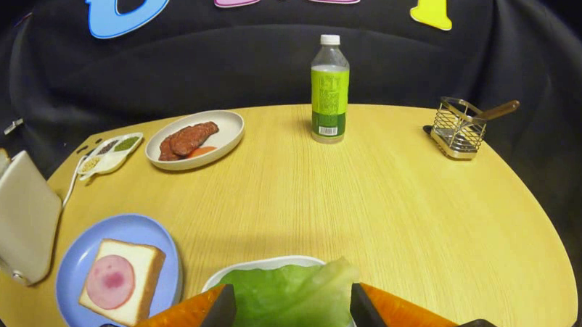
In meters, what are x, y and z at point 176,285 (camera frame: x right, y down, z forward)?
(-0.108, 0.125, 0.174)

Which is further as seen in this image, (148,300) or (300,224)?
(300,224)

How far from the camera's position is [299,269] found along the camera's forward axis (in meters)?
0.205

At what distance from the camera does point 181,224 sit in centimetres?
28.1

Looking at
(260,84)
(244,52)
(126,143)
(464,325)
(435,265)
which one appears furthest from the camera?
(260,84)

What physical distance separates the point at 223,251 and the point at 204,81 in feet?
1.760

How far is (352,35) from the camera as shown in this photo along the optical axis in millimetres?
531

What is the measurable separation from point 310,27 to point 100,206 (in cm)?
64.8

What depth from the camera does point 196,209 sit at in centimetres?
30.3

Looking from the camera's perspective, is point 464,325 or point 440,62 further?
point 440,62

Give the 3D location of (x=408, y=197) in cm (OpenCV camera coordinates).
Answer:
(15.9, 4.9, 29.3)

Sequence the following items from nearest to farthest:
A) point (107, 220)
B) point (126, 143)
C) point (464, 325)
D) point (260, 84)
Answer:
point (464, 325) < point (107, 220) < point (126, 143) < point (260, 84)

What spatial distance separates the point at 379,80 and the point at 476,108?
33.7cm

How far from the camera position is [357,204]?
0.290 m

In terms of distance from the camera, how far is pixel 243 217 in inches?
11.21

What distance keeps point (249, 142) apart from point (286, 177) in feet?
0.459

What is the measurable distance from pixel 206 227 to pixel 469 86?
36.04 inches

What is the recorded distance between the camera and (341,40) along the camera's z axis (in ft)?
1.776

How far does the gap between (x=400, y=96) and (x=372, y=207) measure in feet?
1.770

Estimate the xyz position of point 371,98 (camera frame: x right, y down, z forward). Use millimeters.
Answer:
(238, -231, 663)

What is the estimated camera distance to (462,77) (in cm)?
60.4

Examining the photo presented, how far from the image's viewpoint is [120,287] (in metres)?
0.162
